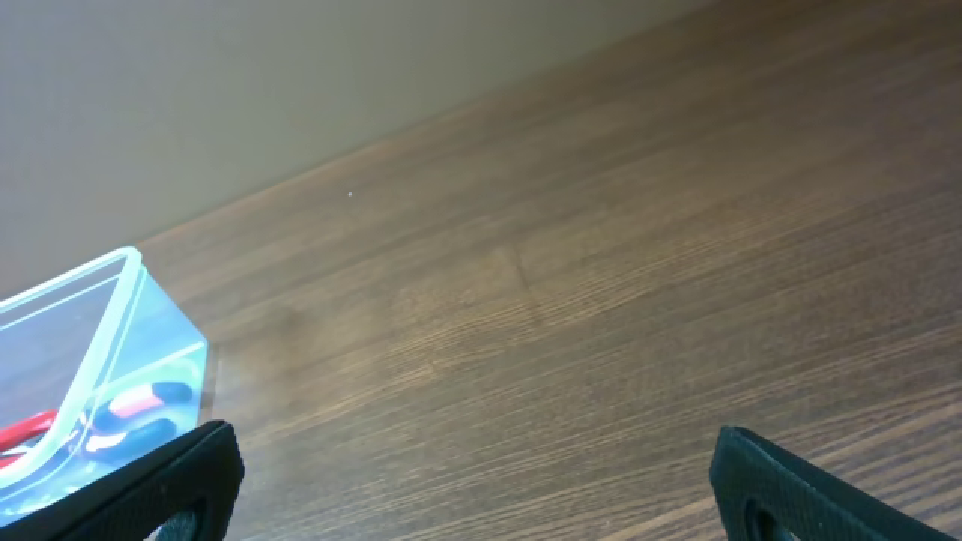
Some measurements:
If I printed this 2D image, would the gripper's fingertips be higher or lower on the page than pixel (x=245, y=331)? lower
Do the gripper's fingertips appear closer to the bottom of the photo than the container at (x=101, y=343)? yes
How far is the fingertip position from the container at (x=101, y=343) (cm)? 27.1 cm
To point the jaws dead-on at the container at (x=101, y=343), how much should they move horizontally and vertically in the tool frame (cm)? 21.0 cm left, 7.8 cm down
